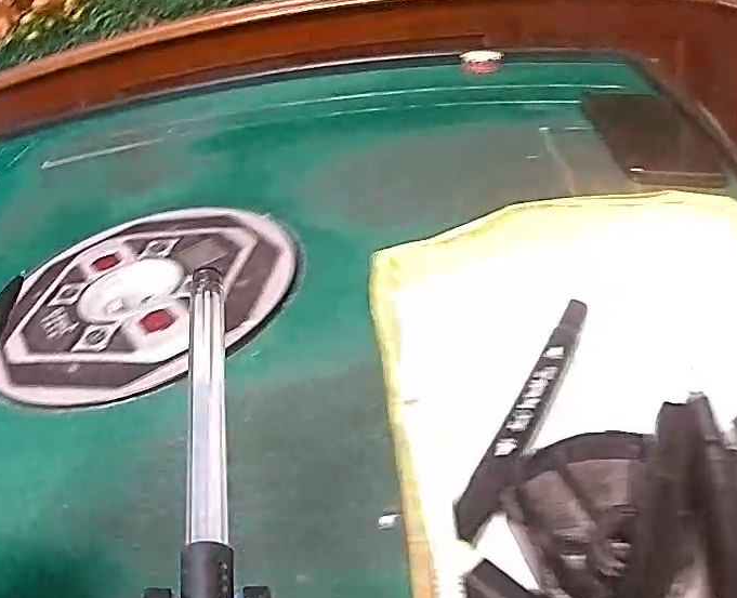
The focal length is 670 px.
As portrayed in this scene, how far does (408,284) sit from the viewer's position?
28.7 cm

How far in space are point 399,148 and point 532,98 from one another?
158mm

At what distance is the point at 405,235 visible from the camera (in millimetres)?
382

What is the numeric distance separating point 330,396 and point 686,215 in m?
0.192

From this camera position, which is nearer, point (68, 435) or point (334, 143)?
point (68, 435)

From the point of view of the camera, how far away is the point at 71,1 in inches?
50.15

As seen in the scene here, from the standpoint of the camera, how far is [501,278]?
0.299 meters

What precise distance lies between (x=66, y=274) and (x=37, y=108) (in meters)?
1.166

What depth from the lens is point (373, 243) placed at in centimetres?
37.8

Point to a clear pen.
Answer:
(208,419)

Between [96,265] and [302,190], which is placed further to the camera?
[302,190]

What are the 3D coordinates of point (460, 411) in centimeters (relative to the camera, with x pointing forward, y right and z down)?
(25.1, 3.6, 4.2)

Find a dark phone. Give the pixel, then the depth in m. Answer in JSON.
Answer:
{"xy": [655, 143], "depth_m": 0.448}

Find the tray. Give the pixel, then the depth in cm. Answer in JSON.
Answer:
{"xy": [400, 397], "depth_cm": 22.4}

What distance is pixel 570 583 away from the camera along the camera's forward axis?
0.176 meters

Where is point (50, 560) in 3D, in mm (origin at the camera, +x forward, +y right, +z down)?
(214, -118, 97)

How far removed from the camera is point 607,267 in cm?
29.7

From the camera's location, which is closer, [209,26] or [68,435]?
[68,435]

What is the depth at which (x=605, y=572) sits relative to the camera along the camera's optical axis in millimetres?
170

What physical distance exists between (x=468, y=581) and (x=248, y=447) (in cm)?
11.0
